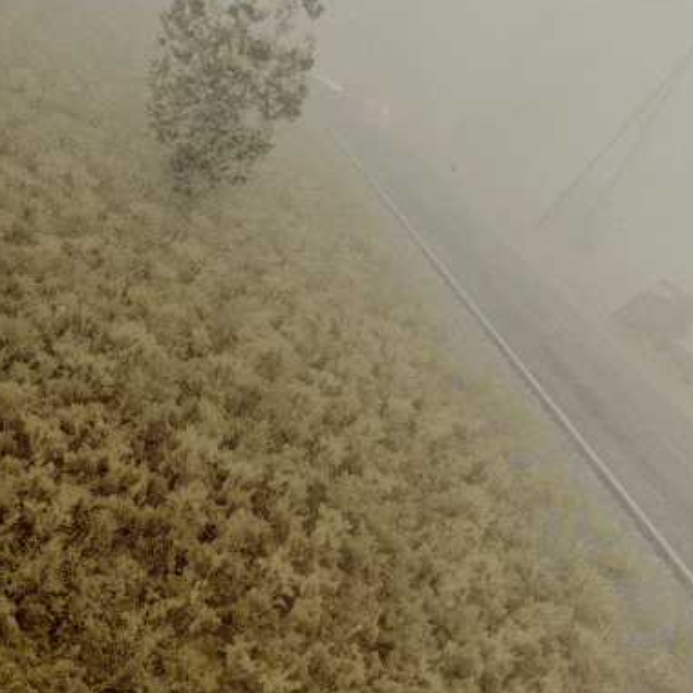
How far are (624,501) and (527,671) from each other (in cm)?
557

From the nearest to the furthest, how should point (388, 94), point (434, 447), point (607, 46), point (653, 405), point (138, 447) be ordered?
point (138, 447) → point (434, 447) → point (653, 405) → point (388, 94) → point (607, 46)

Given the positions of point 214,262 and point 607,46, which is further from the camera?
point 607,46

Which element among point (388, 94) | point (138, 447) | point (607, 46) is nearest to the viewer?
point (138, 447)

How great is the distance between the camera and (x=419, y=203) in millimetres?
24351

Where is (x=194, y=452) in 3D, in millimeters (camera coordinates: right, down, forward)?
(-1853, 1286, 6928)

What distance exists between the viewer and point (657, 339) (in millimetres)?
23220

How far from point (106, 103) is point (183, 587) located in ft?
48.0

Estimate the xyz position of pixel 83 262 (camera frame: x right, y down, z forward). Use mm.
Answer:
(-4419, -1402, 9517)

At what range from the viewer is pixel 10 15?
703 inches

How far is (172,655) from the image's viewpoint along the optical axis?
17.6 feet

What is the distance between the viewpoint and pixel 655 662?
7.94 metres

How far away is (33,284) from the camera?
8215mm

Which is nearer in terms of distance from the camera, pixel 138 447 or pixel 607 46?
pixel 138 447

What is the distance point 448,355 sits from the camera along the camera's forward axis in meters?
12.5

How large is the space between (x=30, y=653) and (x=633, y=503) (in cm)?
1102

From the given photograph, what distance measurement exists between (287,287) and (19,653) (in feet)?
27.1

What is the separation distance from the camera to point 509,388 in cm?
1375

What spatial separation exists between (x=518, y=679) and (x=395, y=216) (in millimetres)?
17145

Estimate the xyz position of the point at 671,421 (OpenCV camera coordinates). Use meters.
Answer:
(9.01, 2.11, 16.98)

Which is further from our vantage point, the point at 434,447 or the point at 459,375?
the point at 459,375

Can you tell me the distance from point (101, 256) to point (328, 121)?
23.4m
